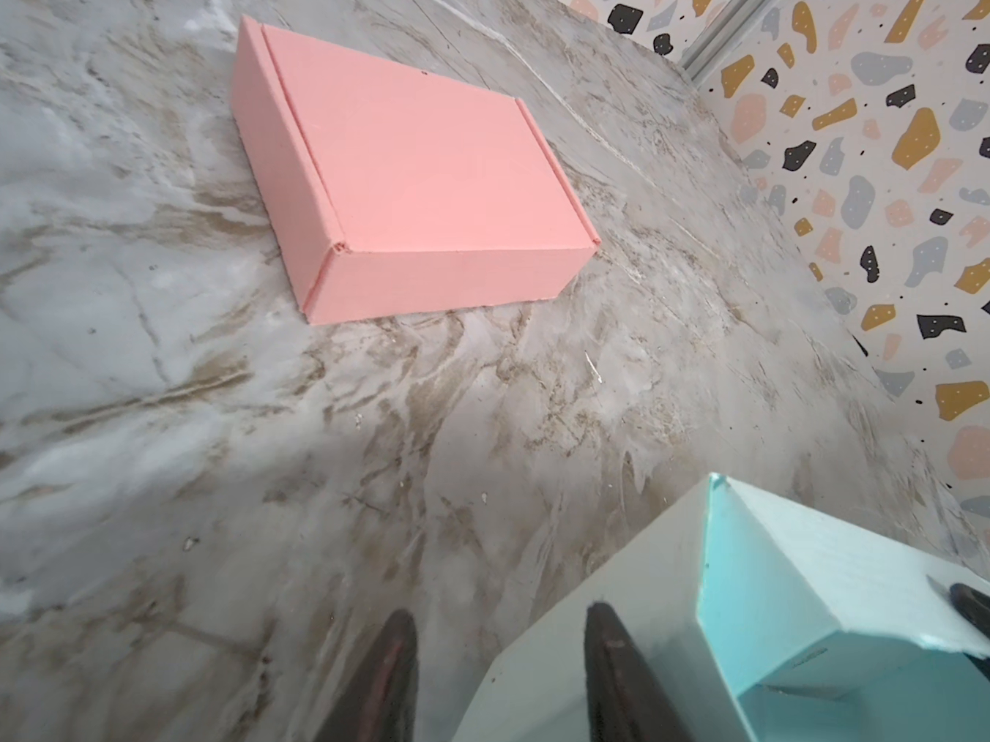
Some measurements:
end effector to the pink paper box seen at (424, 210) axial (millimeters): 141
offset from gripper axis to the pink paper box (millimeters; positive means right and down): (-28, -49)
